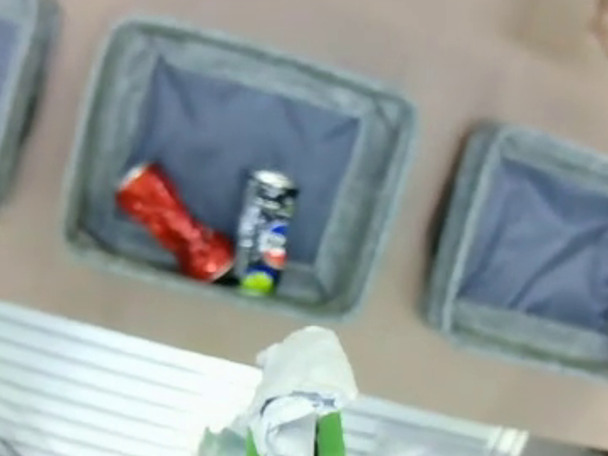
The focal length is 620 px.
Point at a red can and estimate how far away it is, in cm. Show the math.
Pixel: (203, 250)
Opposite edges: (126, 173), (223, 275)
Size in the image = sqrt((223 - 126)^2 + (275 - 173)^2) = 141 px
Physical size ≈ 12.8 cm
Depth = focal length * physical size / size in the image = 620 * 12.8 / 141 = 56.3 cm
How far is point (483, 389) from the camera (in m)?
0.691
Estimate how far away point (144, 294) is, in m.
0.625
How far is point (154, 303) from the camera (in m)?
0.628
